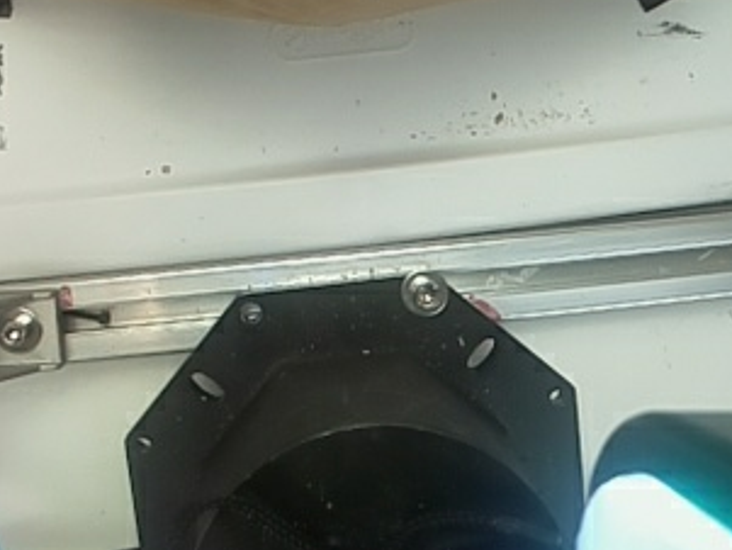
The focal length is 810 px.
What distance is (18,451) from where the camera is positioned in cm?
26.3

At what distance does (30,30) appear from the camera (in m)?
0.260

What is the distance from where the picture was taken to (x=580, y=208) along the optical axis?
0.281 metres

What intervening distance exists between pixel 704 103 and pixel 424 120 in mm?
99

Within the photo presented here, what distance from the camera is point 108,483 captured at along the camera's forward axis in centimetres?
26.6

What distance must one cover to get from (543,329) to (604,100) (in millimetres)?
82

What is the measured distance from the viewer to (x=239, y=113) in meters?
0.269

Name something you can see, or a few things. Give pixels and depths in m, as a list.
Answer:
- metal rail (181, 305): 0.267 m
- white tray (327, 135): 0.272 m

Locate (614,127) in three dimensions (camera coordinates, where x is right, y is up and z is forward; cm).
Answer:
(8.6, 5.1, 28.4)

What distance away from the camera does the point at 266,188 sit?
26.9cm

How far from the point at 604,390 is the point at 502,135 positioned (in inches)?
3.68

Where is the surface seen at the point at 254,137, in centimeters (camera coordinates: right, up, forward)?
(-3.7, 4.6, 26.9)

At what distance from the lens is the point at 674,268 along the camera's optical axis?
28.9 centimetres

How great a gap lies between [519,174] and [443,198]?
2.7 cm

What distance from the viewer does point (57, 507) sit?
264 millimetres
